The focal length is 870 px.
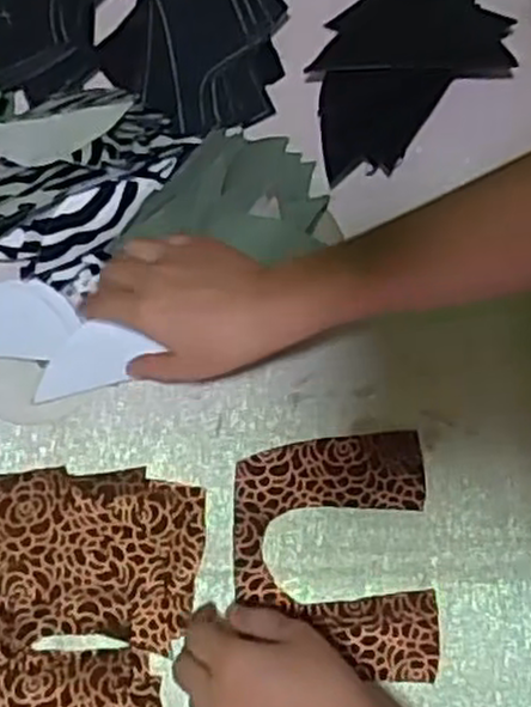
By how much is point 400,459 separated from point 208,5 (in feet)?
1.159

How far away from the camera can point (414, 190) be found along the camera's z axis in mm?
610

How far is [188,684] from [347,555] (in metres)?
0.125

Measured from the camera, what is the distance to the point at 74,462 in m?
0.564

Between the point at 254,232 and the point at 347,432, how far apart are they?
0.142 meters

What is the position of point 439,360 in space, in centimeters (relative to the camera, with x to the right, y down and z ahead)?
(11.6, 0.4, 57.6)

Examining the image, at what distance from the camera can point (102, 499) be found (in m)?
0.550

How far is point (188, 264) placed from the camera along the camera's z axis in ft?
1.645

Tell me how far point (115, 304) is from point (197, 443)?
11.1cm

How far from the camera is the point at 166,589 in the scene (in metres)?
0.541

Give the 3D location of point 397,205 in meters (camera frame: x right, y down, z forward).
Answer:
(0.093, -0.105, 0.608)

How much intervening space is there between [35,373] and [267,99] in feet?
0.827

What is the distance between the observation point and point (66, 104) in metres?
0.597

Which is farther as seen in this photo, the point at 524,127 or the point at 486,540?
the point at 524,127

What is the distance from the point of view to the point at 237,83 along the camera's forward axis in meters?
0.624

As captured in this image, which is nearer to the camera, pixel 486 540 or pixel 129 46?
pixel 486 540

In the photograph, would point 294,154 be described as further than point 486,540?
Yes

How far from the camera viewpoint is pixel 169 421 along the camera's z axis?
56.9 centimetres

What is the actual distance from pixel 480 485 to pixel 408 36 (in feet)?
1.032

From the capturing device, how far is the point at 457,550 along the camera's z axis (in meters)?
0.543

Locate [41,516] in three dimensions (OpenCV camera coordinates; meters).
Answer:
(-0.137, 0.099, 0.544)
